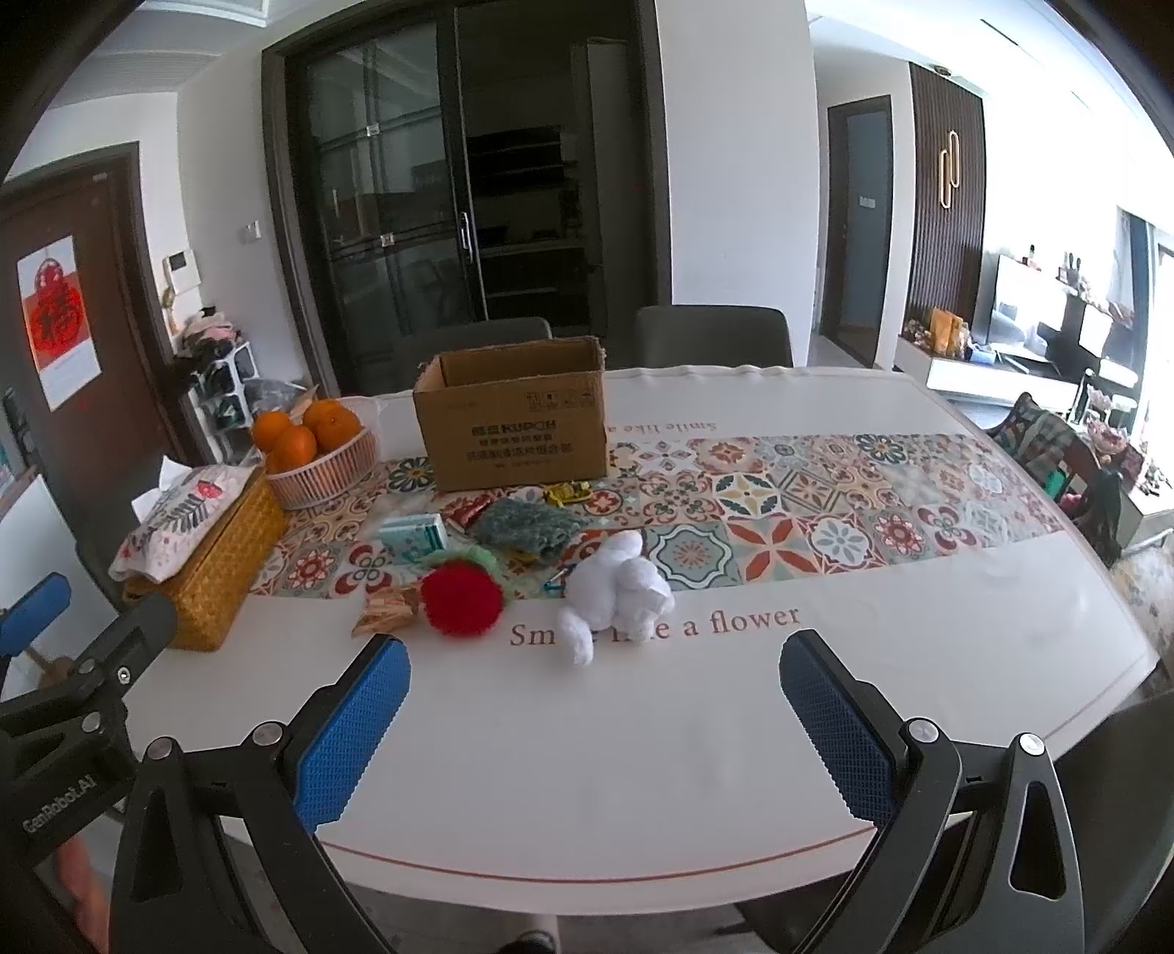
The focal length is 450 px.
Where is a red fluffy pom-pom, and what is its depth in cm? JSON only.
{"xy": [462, 595], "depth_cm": 39.0}
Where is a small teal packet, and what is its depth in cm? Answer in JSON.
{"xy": [419, 534], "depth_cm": 46.4}
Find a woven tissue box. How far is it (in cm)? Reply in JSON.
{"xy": [212, 564], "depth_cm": 39.4}
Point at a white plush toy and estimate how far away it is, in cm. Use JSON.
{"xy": [617, 586], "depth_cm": 38.5}
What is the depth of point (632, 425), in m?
0.715
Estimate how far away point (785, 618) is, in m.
0.400
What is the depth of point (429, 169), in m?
1.305
